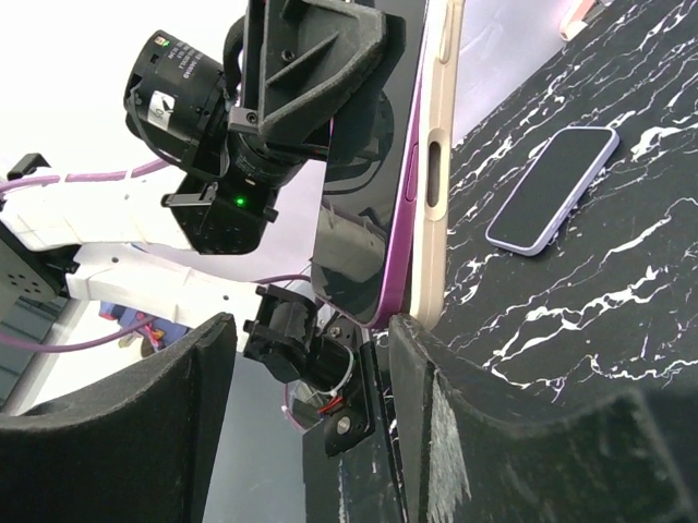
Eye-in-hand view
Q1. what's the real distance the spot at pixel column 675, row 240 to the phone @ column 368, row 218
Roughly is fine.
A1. About 321 millimeters apart.

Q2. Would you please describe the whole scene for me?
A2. A robot arm with white links, black joints and purple cables reaches in from the left, while dark gripper fingers fill the bottom of the view. A phone with a purple edge is held upright beside a cream-coloured case-like piece. Another phone lies on a black, white-veined surface to the right.

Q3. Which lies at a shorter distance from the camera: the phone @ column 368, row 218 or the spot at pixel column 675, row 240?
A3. The nearer one is the phone @ column 368, row 218.

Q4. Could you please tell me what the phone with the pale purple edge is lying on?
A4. It is lying on a black surface with white marble-like veins.

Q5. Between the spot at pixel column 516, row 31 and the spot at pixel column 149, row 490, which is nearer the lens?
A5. The spot at pixel column 149, row 490, I think.

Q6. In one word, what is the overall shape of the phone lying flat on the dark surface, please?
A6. Rectangular

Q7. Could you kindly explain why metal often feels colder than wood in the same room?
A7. Metal conducts heat away from your skin faster than wood does, so it feels colder even at the same temperature.

